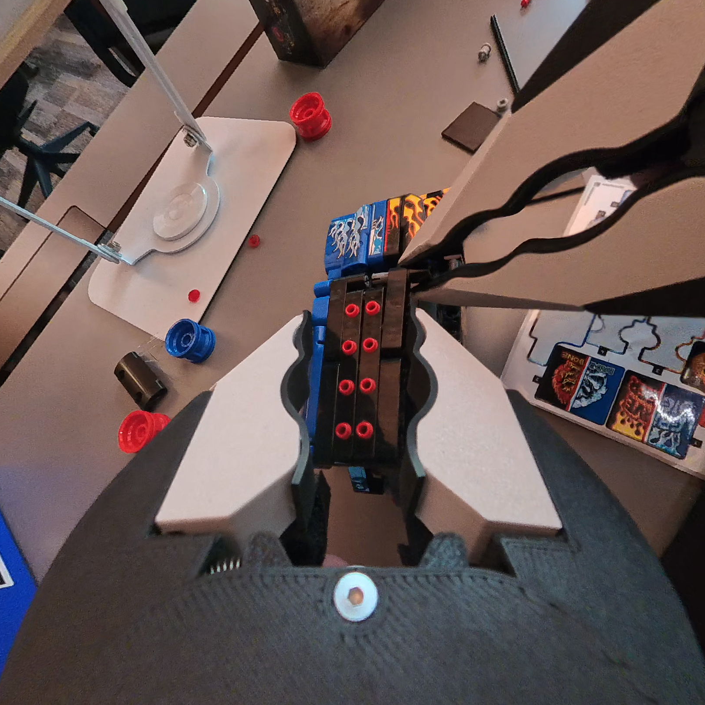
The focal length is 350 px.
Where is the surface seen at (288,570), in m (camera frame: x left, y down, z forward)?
(0.009, 0.032, 0.052)

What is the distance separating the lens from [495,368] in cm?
19.7

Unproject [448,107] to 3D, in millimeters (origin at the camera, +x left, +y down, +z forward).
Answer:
(-73, -186, 265)

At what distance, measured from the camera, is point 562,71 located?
9.0 cm

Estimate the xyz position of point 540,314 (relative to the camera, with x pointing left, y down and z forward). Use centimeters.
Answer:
(-10.6, -2.2, 19.5)

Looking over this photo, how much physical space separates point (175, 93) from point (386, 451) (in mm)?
337

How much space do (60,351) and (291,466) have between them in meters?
0.39

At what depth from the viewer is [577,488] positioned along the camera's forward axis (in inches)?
2.65

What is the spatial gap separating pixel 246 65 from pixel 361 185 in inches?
9.64

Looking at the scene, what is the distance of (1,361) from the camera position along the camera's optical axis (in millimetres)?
386

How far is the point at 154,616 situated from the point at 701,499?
0.20m

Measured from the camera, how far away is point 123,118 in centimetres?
45.2

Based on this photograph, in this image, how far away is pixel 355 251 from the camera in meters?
0.18

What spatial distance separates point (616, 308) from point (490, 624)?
0.09 metres

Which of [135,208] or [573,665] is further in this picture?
[135,208]

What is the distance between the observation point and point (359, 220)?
183 millimetres

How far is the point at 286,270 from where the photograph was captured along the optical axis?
0.908 feet

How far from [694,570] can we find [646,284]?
0.403 feet

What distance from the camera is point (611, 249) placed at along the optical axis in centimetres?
9.7
